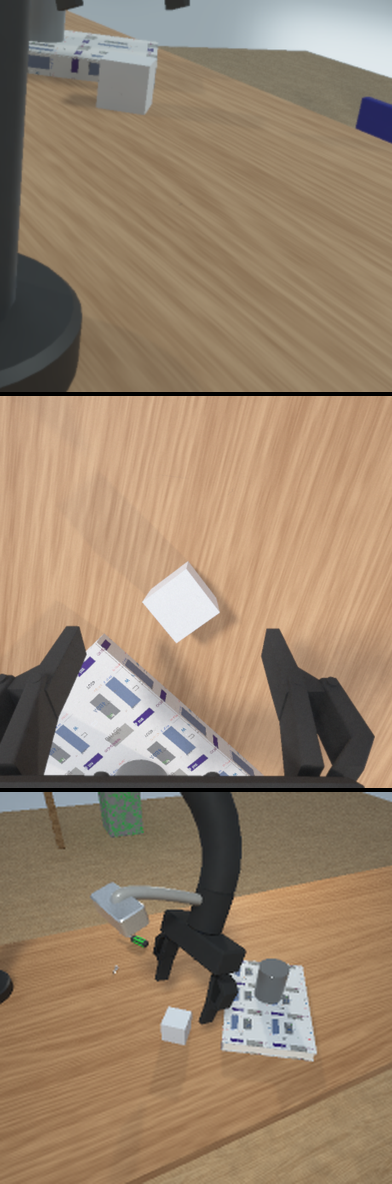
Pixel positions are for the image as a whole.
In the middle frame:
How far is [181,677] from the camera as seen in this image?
0.25 m

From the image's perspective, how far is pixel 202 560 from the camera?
0.23 metres

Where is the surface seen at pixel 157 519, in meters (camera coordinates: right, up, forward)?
(-0.029, 0.055, 0.218)

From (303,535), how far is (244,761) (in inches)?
8.25

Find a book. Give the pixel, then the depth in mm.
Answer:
(133, 724), 239 mm

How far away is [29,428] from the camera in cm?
20.4

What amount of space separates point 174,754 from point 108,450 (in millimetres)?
249

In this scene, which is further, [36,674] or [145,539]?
[145,539]

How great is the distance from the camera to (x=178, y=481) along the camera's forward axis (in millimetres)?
212

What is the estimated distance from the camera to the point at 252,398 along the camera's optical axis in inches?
7.80

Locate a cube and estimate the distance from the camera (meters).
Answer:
(181, 603), 0.195 meters

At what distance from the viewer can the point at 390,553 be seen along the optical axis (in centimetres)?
22.3

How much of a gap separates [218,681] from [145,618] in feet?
0.28

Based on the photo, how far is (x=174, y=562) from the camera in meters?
0.23

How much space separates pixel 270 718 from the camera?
0.26m

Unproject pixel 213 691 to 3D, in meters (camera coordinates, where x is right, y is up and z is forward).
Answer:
(0.015, -0.088, 0.253)

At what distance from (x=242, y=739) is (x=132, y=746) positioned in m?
0.10

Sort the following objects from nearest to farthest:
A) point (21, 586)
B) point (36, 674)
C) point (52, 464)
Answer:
point (36, 674), point (52, 464), point (21, 586)
